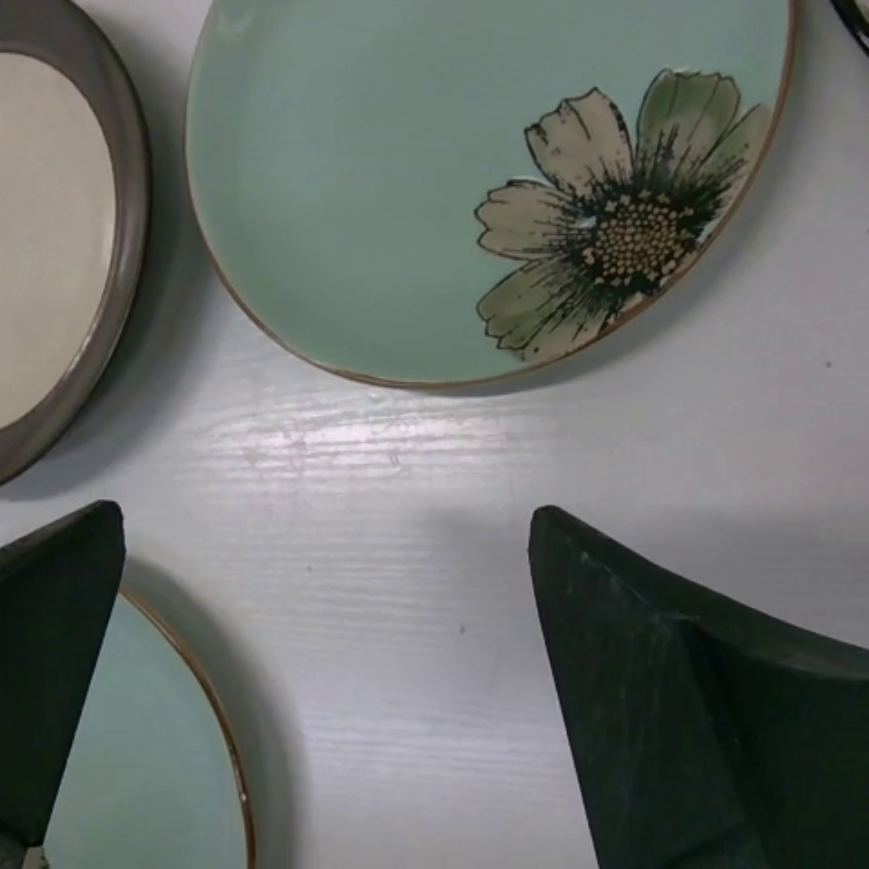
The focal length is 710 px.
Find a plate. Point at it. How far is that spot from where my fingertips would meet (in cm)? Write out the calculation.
Where the fingertips would meet: at (323, 520), depth ≈ 14.9 cm
Plate: at (446, 190), depth ≈ 24.2 cm
Ahead = object depth − fingertip depth = 24.2 − 14.9 = 9.3 cm
Right of the fingertips ≈ 3.8 cm
Down from the fingertips ≈ -10.0 cm
Straight-line distance = √(ahead² + right² + down²) = √(9.3² + 3.8² + (-10.0)²) = 14.2 cm
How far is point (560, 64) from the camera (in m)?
0.228
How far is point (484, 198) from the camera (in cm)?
23.6
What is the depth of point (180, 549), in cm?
28.5
